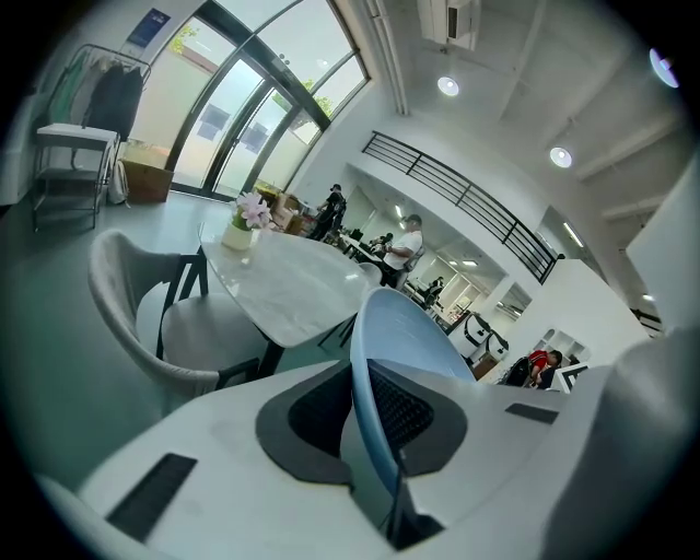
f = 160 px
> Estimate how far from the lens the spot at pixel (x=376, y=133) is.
It's roughly 3867 mm from the lens.
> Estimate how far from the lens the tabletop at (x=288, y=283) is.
It's roughly 562 mm from the lens.
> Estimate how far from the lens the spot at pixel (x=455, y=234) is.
It's roughly 3980 mm from the lens.
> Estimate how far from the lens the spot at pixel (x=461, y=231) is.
It's roughly 3427 mm from the lens.
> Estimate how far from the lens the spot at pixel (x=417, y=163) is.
It's roughly 3672 mm from the lens.
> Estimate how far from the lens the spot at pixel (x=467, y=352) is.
It's roughly 2858 mm from the lens.
